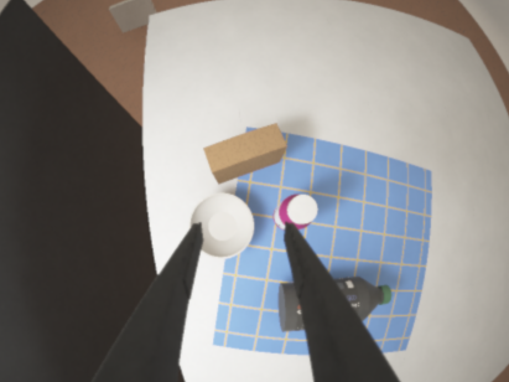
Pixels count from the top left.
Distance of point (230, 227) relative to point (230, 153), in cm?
11.0 cm
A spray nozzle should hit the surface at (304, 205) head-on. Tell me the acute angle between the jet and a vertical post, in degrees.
0 deg
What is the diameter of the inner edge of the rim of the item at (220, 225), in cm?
8.4 cm
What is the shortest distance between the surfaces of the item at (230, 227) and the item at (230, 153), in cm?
1.8 cm
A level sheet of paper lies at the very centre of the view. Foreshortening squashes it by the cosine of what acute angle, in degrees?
11 deg
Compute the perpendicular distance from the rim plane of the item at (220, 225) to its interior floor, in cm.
2.4 cm
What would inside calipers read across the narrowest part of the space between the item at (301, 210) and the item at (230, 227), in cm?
3.0 cm
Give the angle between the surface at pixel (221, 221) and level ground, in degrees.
0 deg
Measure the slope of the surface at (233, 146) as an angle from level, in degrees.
0 deg
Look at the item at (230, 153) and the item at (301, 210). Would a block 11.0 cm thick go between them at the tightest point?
nope
